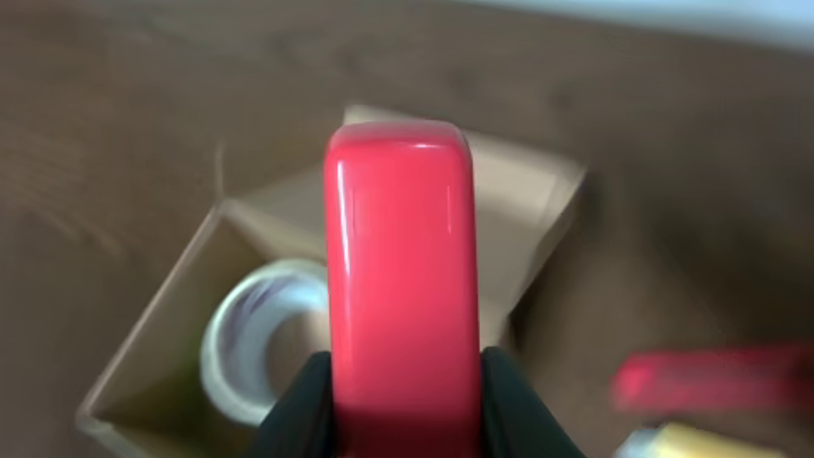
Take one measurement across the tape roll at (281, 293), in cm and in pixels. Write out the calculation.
True size ≈ 9.5 cm
Edges: (216, 404), (303, 261)
Size in the image = √((303 − 216)² + (404 − 261)²) = 167 px
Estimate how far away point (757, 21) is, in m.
0.446
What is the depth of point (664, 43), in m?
0.455
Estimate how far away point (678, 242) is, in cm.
37.2
